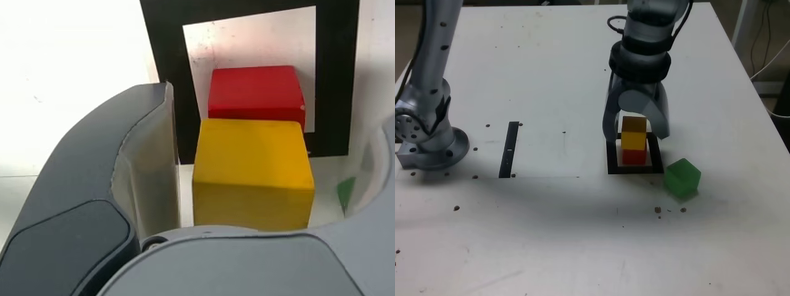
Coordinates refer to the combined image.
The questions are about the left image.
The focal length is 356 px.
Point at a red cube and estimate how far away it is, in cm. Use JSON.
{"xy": [257, 94], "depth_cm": 15.7}
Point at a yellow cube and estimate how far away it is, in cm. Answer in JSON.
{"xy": [254, 174], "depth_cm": 12.1}
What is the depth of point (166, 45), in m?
0.181
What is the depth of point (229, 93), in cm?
16.0
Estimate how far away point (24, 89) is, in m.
0.211
